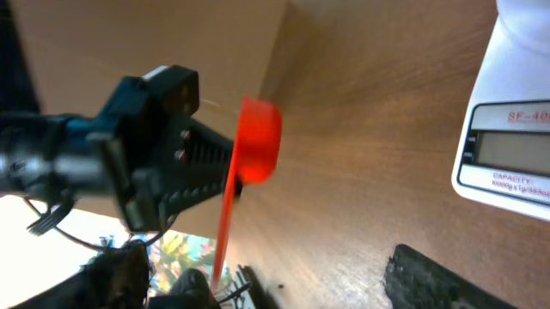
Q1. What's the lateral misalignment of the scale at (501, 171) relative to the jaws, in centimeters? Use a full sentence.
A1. The side offset from the fingertips to the scale at (501, 171) works out to 13.7 cm to the right.

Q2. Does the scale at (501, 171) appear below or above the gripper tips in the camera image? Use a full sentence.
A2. In the camera image, the scale at (501, 171) is above the gripper tips.

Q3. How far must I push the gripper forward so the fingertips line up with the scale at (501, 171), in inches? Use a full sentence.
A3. Moving straight along its axis, the tool tip reaches the level of the scale at (501, 171) after 3.0 in.

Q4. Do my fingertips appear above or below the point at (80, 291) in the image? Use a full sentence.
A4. The fingertips appear above the point at (80, 291) in the image.

